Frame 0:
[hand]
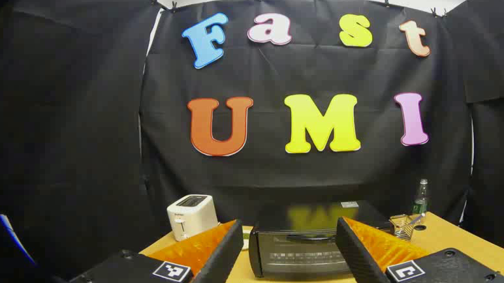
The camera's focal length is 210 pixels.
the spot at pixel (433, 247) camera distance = 0.353 m
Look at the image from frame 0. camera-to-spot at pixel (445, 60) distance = 0.659 m
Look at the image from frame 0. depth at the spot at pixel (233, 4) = 0.919 m
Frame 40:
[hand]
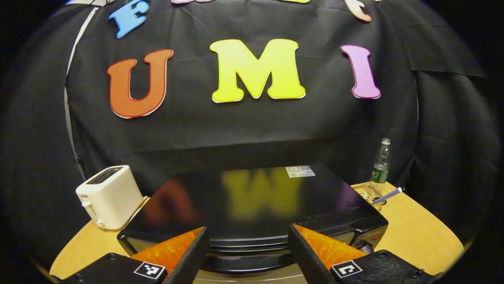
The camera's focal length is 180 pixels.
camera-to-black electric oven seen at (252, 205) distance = 0.187 m
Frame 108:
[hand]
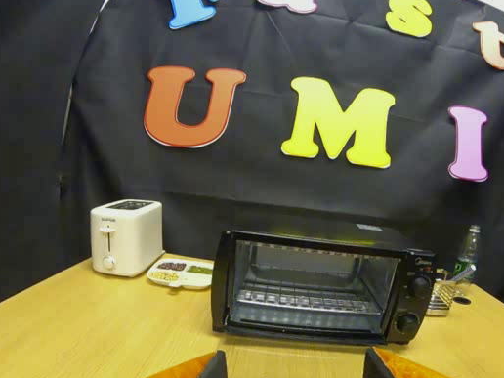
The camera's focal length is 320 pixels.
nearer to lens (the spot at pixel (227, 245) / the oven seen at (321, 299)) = The spot at pixel (227, 245)
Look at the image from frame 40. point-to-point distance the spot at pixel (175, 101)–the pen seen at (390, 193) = 0.668 m
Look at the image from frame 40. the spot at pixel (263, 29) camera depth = 0.519 m
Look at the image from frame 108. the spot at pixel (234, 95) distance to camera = 0.867 m
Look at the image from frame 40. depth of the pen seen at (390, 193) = 0.256 m
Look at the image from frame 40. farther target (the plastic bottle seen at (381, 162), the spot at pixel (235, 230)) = The plastic bottle seen at (381, 162)
